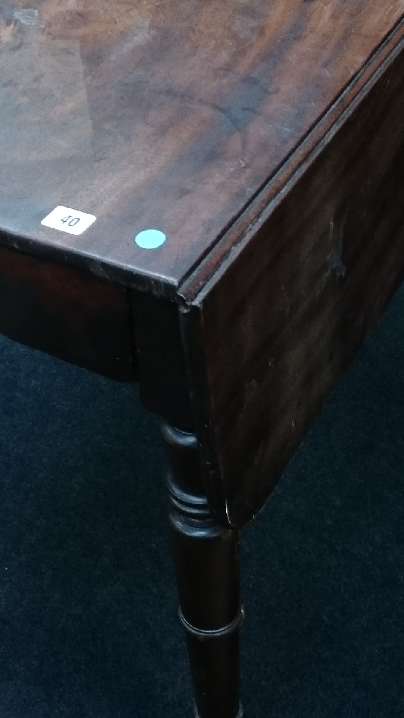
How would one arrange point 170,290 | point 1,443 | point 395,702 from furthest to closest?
point 1,443, point 395,702, point 170,290

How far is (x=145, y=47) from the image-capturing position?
92 centimetres

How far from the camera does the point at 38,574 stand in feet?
4.79

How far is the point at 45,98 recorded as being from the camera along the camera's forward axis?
2.86 feet

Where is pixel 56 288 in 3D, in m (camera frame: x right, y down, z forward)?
(-0.10, -0.05, 0.80)

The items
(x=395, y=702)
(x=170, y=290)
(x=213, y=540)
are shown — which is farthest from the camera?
(x=395, y=702)

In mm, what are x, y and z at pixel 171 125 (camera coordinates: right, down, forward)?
(-21, -164, 835)

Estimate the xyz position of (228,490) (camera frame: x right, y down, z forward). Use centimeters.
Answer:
(2, 9, 85)

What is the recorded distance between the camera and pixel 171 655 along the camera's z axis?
1376 millimetres

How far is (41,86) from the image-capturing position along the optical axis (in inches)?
34.8

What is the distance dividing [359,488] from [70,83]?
798 millimetres

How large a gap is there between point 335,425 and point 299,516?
0.51 ft

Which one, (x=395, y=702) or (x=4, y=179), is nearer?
(x=4, y=179)

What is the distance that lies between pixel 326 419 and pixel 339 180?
31.0 inches

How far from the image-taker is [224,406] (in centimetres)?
80

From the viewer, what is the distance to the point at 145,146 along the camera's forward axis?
82 cm

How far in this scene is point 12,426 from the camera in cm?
163

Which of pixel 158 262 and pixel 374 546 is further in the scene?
pixel 374 546

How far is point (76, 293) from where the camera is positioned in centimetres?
79

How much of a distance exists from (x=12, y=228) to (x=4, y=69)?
7.9 inches

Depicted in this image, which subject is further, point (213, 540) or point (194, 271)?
point (213, 540)

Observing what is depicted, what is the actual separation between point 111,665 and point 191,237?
2.47 feet

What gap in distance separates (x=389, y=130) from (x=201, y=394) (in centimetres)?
28
